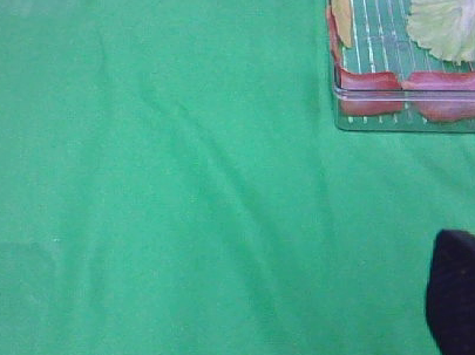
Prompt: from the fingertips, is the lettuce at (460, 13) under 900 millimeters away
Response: yes

